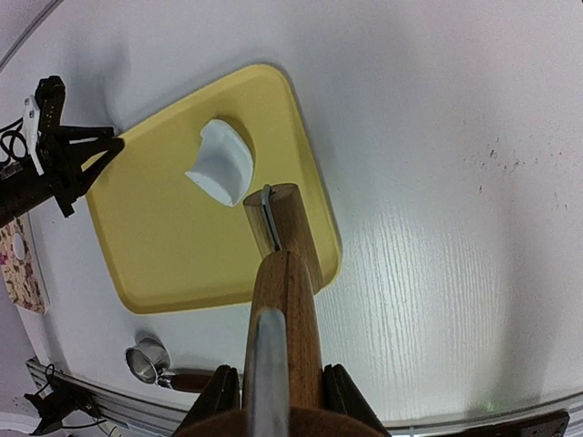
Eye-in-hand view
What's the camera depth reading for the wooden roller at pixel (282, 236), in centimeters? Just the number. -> 14.4
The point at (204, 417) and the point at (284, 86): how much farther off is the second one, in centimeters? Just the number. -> 21.0
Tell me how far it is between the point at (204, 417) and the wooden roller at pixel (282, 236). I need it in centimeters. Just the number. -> 9.2
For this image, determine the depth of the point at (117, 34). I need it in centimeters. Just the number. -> 32.3
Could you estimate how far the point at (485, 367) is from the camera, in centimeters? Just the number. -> 25.9
